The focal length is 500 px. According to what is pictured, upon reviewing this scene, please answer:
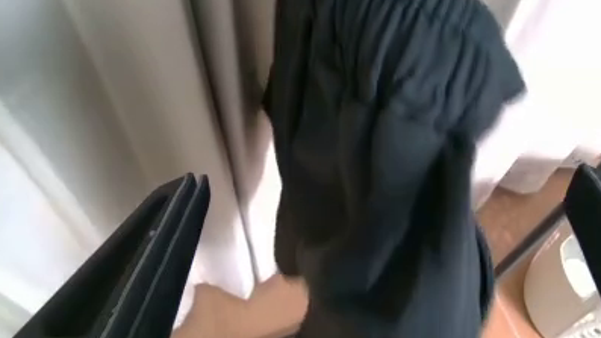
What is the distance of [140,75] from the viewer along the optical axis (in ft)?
1.971

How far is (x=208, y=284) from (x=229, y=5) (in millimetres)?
829

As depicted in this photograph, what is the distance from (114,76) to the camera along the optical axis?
1.994 ft

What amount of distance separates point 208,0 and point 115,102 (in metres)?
0.195

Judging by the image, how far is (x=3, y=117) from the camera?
1.857 ft

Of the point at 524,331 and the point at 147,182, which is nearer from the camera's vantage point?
the point at 147,182

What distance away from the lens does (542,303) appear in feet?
3.550

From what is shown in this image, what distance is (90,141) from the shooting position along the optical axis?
0.653 meters

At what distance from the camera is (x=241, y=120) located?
0.696m

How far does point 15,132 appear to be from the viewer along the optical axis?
58.9 cm

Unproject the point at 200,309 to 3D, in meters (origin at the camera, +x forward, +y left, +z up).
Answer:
(1.195, 0.238, -0.340)

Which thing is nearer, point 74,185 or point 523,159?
point 74,185

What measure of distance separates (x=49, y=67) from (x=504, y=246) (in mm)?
1151

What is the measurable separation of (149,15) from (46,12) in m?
0.091

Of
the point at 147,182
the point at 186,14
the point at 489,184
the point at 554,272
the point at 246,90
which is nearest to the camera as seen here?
the point at 186,14

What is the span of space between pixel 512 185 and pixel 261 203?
0.783 metres

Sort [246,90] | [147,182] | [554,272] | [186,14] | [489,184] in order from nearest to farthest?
[186,14] < [246,90] < [147,182] < [554,272] < [489,184]

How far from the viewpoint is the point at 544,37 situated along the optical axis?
0.819 metres

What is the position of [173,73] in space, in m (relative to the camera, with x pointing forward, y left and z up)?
(0.589, 0.142, 0.107)

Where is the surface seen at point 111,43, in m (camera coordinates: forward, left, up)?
(0.564, 0.201, 0.134)

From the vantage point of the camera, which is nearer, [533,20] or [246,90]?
[246,90]

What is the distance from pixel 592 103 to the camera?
1.020 meters

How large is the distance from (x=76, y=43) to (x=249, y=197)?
0.387 meters
